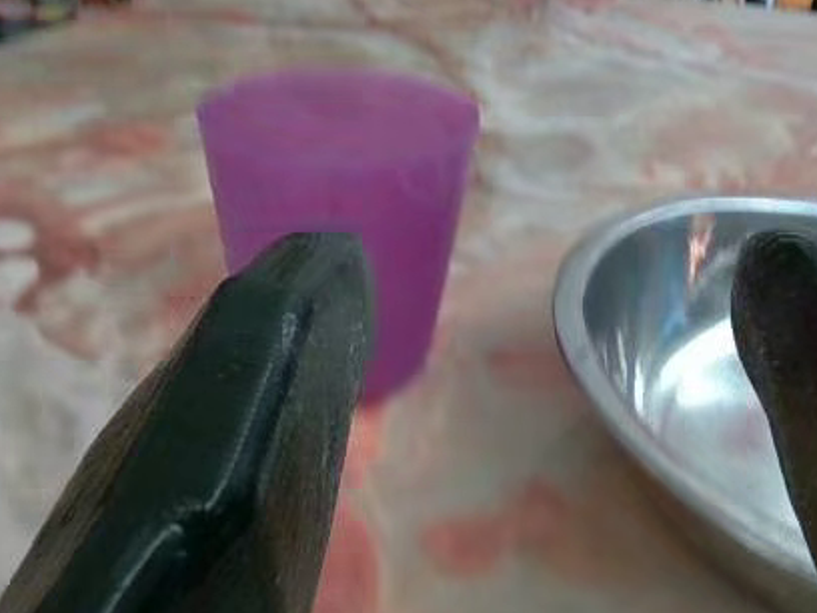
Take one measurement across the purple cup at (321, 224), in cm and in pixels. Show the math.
True span ~ 6.6 cm
Endpoints: (215, 201), (451, 254)
Apparent span = sqrt((451 - 215)**2 + (254 - 201)**2) = 242 px
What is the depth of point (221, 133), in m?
0.209
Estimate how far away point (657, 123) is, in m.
0.511
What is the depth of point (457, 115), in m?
0.236
